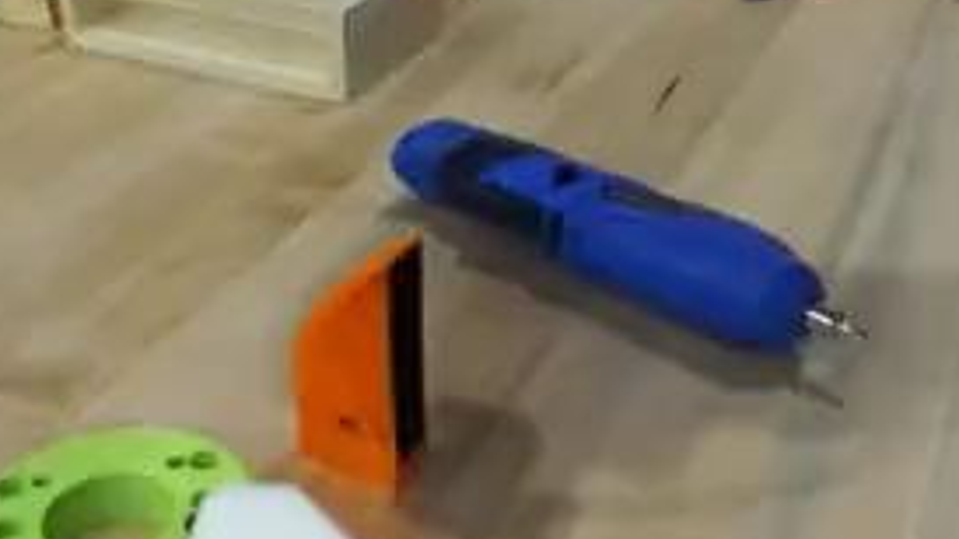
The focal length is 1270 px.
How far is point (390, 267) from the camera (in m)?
0.383
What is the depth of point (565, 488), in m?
0.422
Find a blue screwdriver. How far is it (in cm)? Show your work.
Pixel: (687, 260)
Opposite edges: (609, 285), (652, 190)
Apparent size = sqrt((652 - 609)^2 + (285 - 190)^2) = 104 px
Real size: about 4.1 cm
Distance = focal length * real size / apparent size = 1270 * 4.1 / 104 = 50.1 cm
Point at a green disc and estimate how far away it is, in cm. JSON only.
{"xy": [71, 530], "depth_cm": 38.9}
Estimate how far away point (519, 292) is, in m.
0.521
